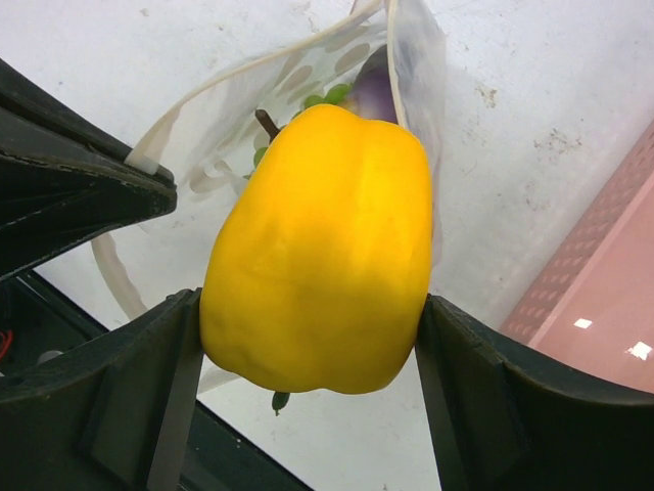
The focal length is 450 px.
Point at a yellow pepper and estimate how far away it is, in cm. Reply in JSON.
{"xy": [317, 280], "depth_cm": 12.1}
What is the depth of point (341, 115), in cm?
13.6
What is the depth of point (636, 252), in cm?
35.1
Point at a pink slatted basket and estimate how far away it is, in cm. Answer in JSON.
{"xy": [636, 307], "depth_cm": 35.0}
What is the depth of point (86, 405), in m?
0.071
